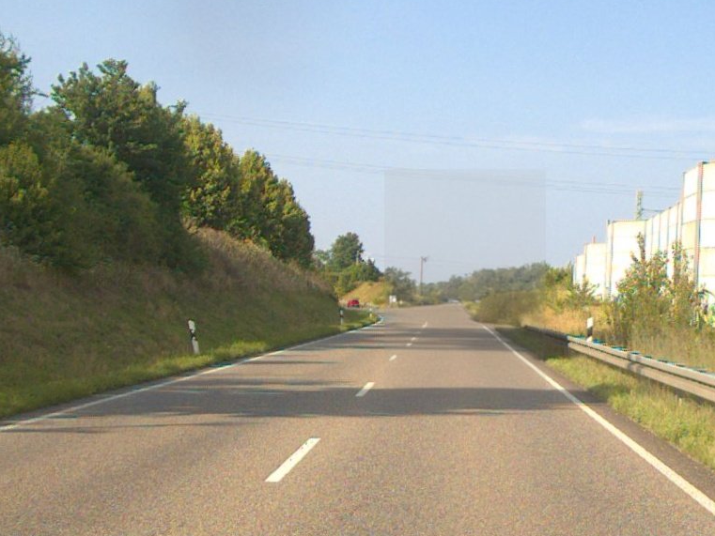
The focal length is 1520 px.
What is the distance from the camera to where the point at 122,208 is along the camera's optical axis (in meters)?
55.8

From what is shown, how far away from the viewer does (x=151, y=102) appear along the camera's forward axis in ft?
224

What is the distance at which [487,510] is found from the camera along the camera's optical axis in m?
11.3

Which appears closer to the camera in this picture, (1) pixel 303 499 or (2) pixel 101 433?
(1) pixel 303 499

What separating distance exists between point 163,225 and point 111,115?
15.6ft

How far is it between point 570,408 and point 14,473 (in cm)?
1084

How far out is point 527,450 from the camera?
16.0 metres

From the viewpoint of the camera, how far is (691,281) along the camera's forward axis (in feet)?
153

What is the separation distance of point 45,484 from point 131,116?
52.9 m

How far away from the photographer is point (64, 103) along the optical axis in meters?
64.3

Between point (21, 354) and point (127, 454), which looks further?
point (21, 354)

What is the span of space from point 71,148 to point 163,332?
38.5 ft

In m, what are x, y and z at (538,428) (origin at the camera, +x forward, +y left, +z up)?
(18.77, -2.26, -1.91)

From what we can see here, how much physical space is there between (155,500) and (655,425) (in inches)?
348

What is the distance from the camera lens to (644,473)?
13704 millimetres

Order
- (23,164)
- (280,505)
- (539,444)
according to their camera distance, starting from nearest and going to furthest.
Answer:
(280,505), (539,444), (23,164)

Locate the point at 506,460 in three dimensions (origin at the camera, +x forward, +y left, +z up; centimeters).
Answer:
(1484, -147, -181)

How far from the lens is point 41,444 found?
16245 mm

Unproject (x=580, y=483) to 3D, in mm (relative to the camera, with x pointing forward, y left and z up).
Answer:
(12968, -1923, -1781)

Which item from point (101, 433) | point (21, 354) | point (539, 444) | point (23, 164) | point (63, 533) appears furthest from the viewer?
point (23, 164)

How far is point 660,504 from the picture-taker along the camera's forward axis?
1169cm

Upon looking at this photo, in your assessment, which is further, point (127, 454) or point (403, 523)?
point (127, 454)

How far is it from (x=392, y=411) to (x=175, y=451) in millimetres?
6445
